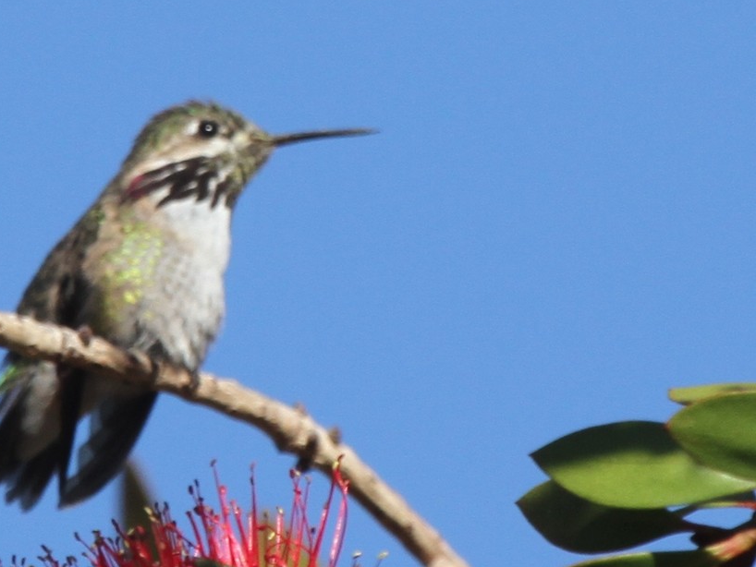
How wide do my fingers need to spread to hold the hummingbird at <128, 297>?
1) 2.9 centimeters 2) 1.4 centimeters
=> 1
